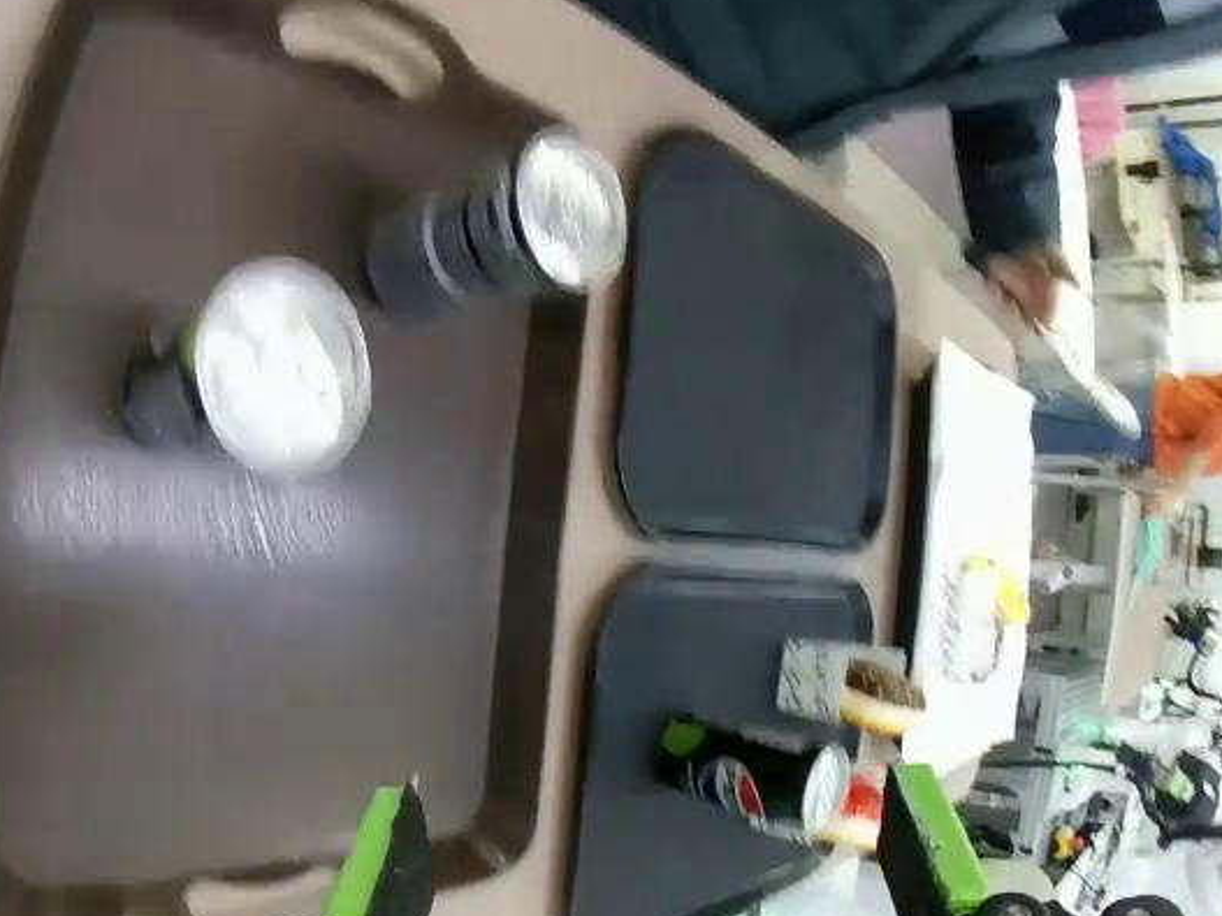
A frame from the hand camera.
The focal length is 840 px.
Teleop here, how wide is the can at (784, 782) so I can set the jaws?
5.1 cm

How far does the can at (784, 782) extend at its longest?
12.2 cm

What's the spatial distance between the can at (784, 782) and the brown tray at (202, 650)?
31.7 cm

